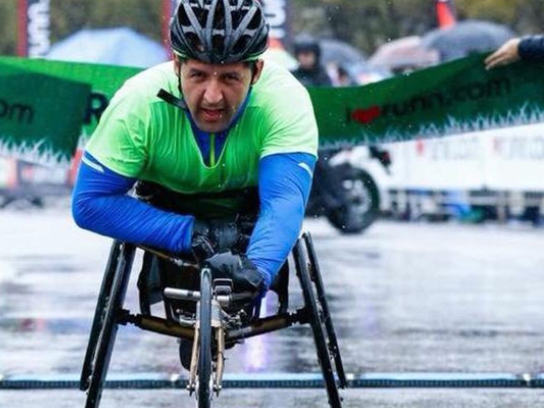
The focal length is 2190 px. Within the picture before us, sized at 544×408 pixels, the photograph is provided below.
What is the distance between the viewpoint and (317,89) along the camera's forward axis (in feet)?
35.2

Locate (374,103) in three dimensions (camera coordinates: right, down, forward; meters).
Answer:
(0.51, -0.50, 10.88)

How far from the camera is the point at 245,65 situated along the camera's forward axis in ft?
20.7

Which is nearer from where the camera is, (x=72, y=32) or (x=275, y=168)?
(x=275, y=168)

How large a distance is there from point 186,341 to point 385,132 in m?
4.32

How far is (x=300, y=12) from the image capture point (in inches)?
2395

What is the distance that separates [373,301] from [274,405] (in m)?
5.72

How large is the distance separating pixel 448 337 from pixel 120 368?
92.3 inches

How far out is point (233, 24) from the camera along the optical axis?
624 centimetres

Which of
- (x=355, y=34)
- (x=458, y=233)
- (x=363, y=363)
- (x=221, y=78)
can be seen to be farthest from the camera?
(x=355, y=34)

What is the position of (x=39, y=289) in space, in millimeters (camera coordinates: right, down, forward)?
(-1588, 586, 14925)

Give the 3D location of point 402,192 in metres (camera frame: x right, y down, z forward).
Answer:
(1.87, -0.17, 31.43)

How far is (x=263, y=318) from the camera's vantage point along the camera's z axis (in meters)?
6.69

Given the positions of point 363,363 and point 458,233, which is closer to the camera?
point 363,363

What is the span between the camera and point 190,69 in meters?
6.29

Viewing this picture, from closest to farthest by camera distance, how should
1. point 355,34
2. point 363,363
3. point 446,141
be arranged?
point 363,363 → point 446,141 → point 355,34

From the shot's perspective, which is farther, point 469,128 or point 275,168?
point 469,128

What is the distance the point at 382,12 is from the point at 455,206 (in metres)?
27.7

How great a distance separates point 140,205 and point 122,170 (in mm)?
115

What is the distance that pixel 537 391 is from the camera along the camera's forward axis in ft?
28.7

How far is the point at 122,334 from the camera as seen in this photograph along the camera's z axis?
11.3 m

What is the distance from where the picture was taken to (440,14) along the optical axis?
4278 cm

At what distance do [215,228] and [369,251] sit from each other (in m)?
14.1
